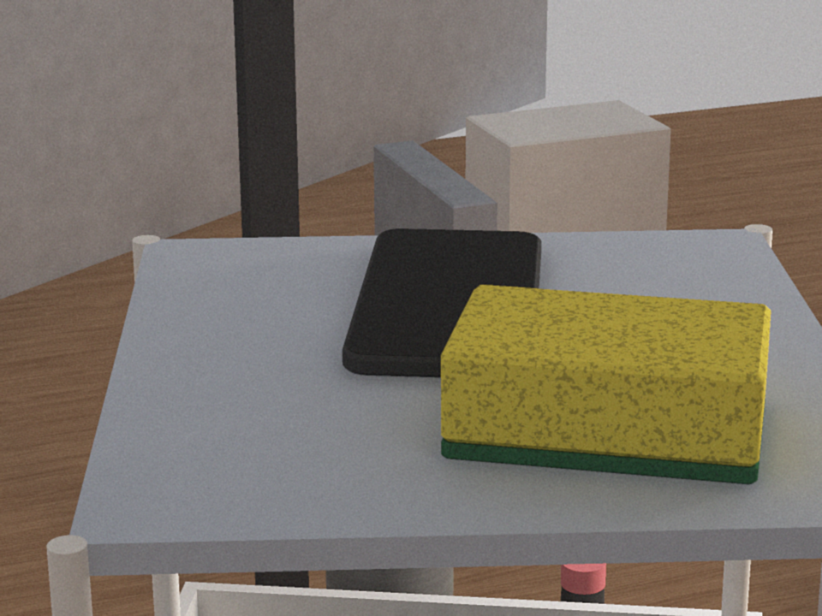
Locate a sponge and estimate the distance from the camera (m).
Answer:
(607, 383), 0.629 m

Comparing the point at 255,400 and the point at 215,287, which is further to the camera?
the point at 215,287

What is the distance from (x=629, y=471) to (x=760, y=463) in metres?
0.045

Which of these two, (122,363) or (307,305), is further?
(307,305)

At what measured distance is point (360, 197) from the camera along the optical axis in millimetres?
5567

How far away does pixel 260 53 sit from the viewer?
2835 mm

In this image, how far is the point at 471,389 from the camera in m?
0.640

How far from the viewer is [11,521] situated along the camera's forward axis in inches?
146.03

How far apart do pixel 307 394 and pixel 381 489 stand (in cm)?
8.1

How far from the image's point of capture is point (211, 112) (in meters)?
5.276

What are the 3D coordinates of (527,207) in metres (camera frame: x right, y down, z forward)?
(0.237, -0.204, 3.948)

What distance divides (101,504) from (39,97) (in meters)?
4.269

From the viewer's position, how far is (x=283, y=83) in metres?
2.863

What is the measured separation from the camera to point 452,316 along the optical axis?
0.750 metres

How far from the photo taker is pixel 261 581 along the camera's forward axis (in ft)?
10.342

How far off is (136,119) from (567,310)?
4474 millimetres

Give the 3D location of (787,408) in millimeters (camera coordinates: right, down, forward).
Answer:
(133, 36, 689)

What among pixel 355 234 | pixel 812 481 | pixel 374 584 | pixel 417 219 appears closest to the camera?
pixel 812 481
